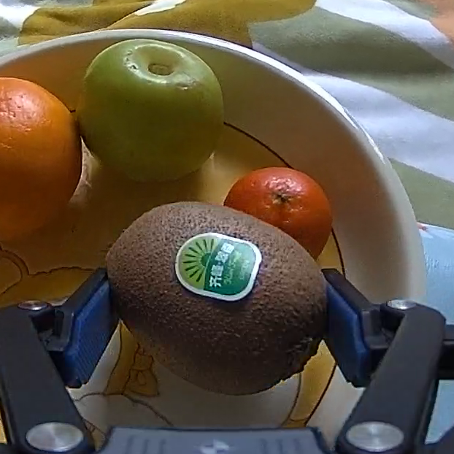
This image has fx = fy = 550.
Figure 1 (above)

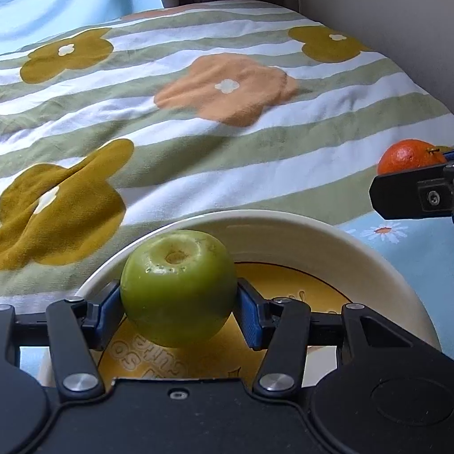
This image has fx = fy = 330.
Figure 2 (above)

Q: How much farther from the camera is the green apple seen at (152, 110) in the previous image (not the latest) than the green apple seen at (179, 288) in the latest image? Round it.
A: 6 centimetres
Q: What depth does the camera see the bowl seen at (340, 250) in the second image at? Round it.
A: Around 17 centimetres
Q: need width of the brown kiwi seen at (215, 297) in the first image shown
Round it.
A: Around 5 centimetres
